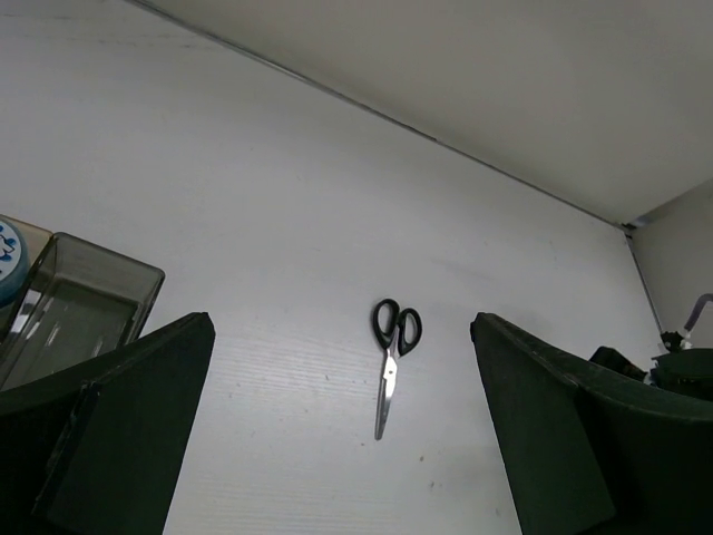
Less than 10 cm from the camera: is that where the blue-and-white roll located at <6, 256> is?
nope
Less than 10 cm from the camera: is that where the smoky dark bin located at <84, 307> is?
nope
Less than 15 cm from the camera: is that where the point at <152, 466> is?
yep
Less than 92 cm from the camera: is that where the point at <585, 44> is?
yep
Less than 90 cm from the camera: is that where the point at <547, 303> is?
yep
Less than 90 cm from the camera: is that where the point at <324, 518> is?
yep
